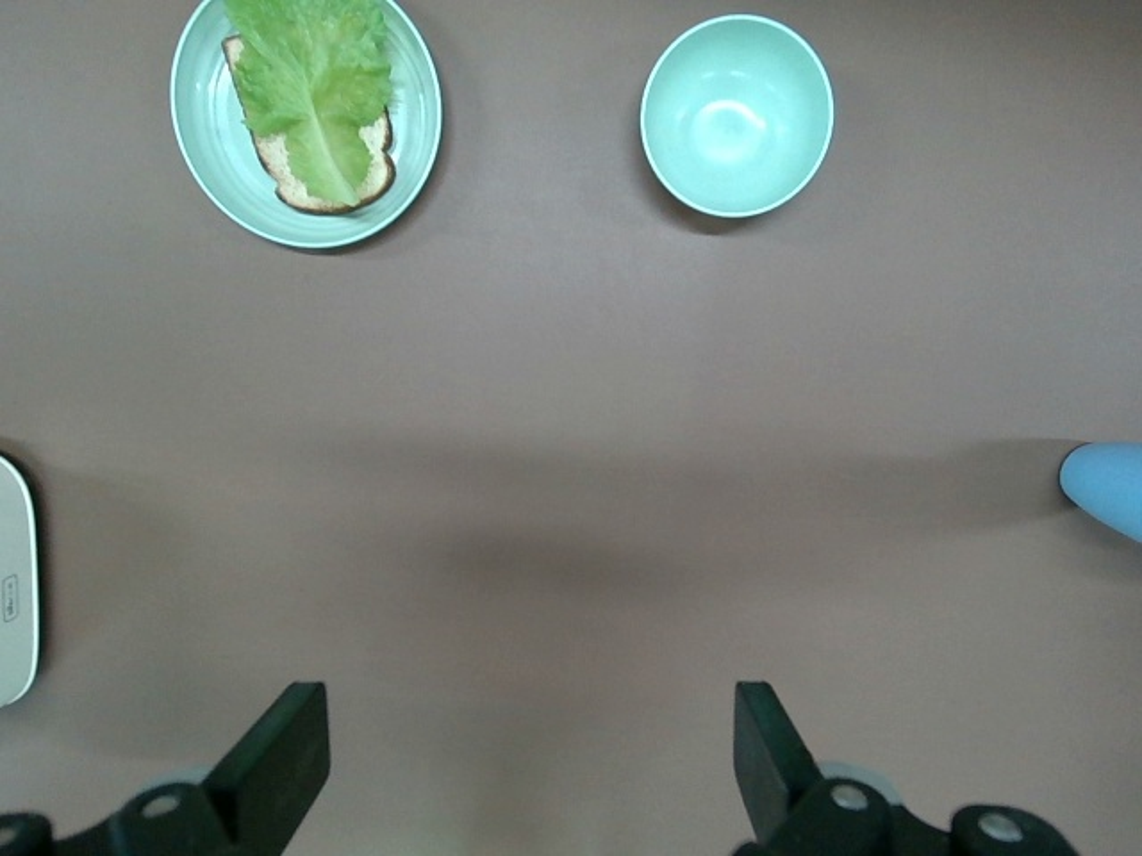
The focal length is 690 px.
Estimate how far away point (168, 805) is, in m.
0.10
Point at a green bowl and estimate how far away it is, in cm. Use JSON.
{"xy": [736, 120], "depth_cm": 52.3}
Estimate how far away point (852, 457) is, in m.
0.58
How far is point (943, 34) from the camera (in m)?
0.52
